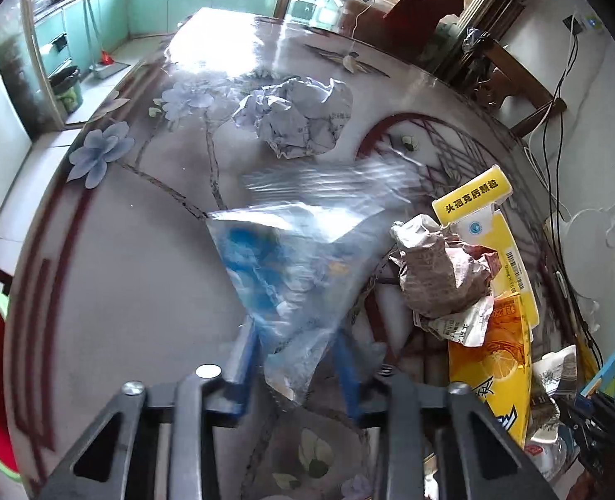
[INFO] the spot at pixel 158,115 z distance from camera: 6 in
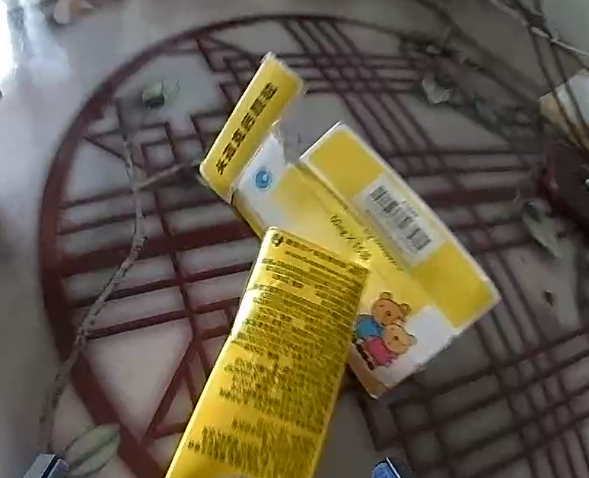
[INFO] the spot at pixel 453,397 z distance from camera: 8 in
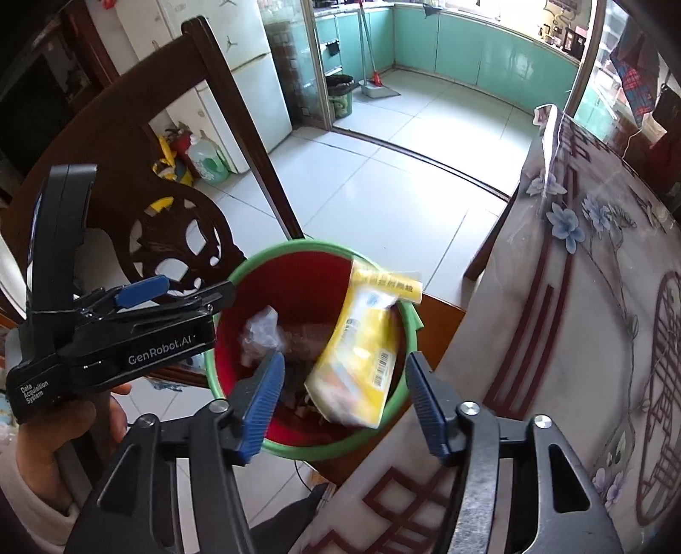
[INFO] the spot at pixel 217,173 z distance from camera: 52 in
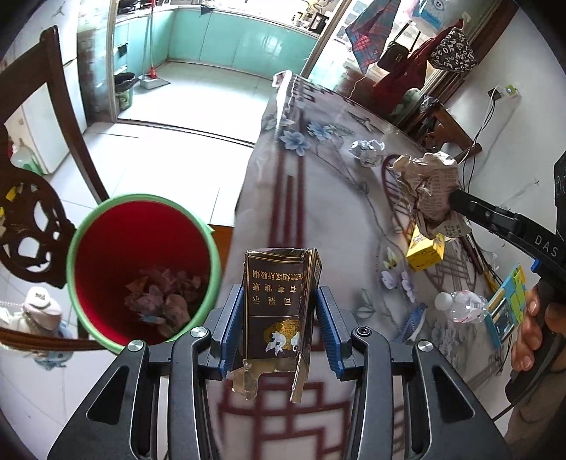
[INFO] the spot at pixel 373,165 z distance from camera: 15 in
